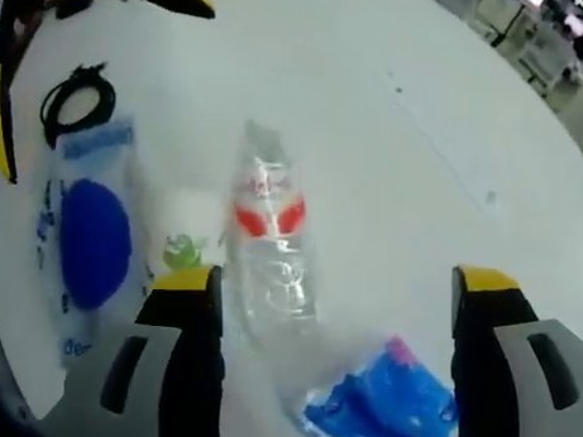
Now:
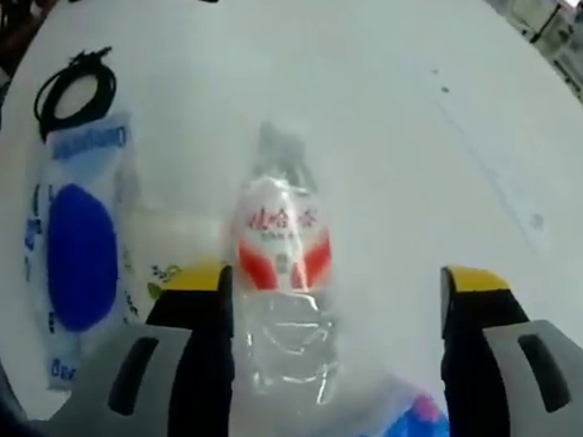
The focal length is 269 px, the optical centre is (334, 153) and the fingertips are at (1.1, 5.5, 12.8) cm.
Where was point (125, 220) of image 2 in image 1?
[137, 203]
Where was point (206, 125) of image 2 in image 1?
[200, 124]
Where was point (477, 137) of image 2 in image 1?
[433, 129]
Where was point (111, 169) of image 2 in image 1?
[120, 164]
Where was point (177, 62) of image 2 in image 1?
[170, 73]
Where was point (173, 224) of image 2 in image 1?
[181, 199]
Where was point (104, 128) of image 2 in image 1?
[113, 129]
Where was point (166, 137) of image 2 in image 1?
[166, 135]
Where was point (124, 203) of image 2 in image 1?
[135, 190]
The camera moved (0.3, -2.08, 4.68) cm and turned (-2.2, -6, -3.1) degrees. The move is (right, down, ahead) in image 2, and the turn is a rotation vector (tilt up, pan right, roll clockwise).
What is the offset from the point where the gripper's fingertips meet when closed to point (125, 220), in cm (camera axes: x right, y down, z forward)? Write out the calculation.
Same point in image 1: (137, 203)
Lens distortion: too large to triangulate
Depth by eye ≈ 13.9 cm
Right of the camera ≈ -14.3 cm
Down from the camera ≈ 4.6 cm
Offset = (right, down, depth) − fingertips = (-14.3, 4.6, 13.9) − (1.1, 5.5, 12.8) = (-15.4, -0.9, 1.1) cm
Would closing now pinch that exact spot? no
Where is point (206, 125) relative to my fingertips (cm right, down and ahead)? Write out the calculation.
Same point in image 1: (200, 124)
Lens distortion: too large to triangulate
Depth by eye ≈ 20.6 cm
Right of the camera ≈ -10.7 cm
Down from the camera ≈ -2.3 cm
Offset = (right, down, depth) − fingertips = (-10.7, -2.3, 20.6) − (1.1, 5.5, 12.8) = (-11.8, -7.8, 7.8) cm
Would closing now pinch that exact spot? no
